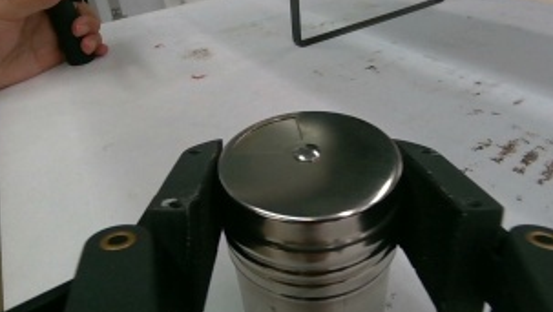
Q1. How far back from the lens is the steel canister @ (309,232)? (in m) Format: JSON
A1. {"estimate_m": 0.072}

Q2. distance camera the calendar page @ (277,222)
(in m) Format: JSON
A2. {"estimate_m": null}

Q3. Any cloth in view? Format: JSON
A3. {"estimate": false}

